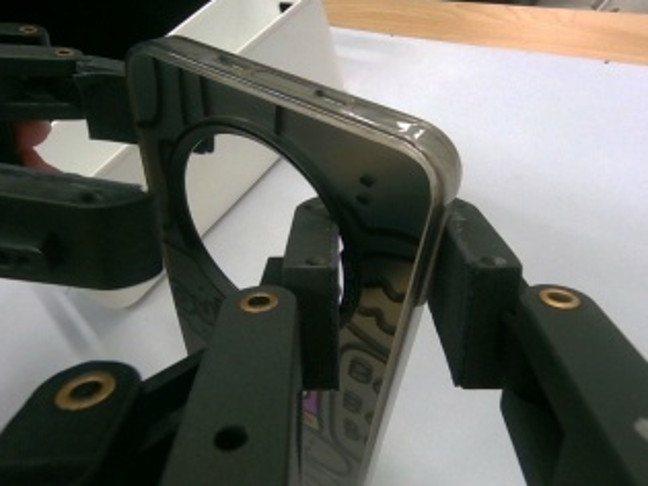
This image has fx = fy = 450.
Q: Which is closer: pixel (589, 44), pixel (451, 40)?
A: pixel (589, 44)
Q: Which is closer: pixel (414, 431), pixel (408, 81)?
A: pixel (414, 431)
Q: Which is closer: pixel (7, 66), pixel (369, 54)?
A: pixel (7, 66)
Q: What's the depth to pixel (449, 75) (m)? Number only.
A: 0.370
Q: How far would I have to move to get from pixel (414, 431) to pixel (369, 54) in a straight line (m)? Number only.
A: 0.354
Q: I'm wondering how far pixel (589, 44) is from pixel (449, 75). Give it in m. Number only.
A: 0.125
